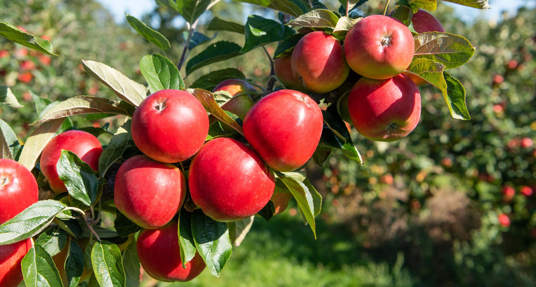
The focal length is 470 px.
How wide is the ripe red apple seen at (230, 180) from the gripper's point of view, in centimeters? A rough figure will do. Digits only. 7
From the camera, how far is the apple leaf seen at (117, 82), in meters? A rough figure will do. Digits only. 0.44
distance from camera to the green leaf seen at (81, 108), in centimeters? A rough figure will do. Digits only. 45
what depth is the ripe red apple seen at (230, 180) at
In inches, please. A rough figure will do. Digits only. 15
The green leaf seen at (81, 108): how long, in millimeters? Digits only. 95
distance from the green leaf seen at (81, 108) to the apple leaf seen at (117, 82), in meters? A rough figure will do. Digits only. 0.05
